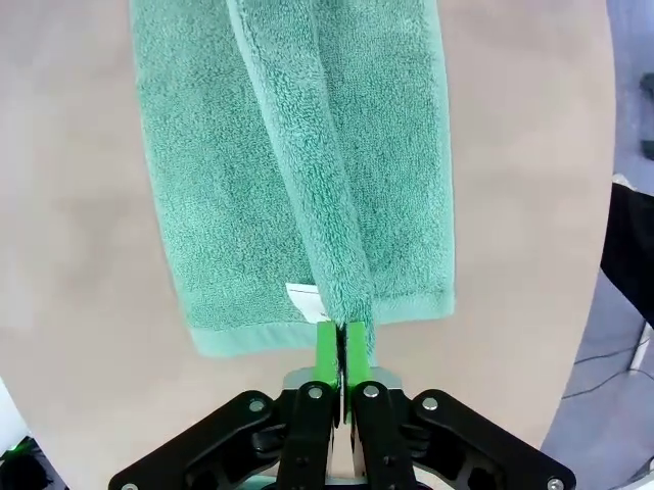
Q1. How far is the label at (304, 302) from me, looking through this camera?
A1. 24.0 cm

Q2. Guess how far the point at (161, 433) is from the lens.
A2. 29.5 cm

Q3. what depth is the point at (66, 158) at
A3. 21.3 cm

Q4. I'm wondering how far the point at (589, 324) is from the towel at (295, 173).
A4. 157.2 cm

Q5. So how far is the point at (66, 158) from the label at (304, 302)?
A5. 20.0 cm

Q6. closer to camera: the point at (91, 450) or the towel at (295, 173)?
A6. the towel at (295, 173)

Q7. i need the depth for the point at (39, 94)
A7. 19.7 cm

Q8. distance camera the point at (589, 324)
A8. 125.0 cm

